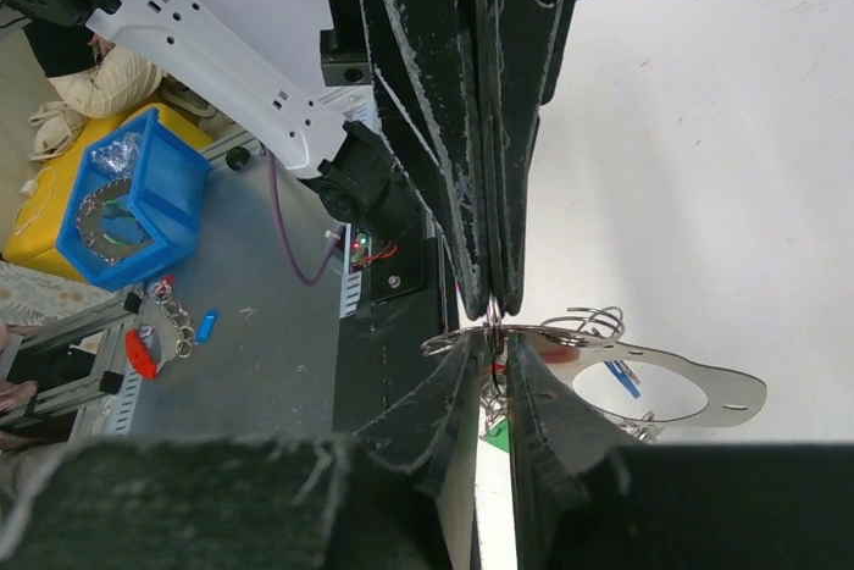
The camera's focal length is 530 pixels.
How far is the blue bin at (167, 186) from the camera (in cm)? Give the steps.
Real size ≈ 24.6 cm
Opposite edges: (74, 267), (192, 149)
Size in pixels = sqrt((192 - 74)^2 + (267 - 149)^2) = 167 px
Depth = focal length * real size / size in pixels = 530 * 24.6 / 167 = 78.1 cm
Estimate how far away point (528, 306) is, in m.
0.508
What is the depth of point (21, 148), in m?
2.296
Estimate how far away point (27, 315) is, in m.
2.048
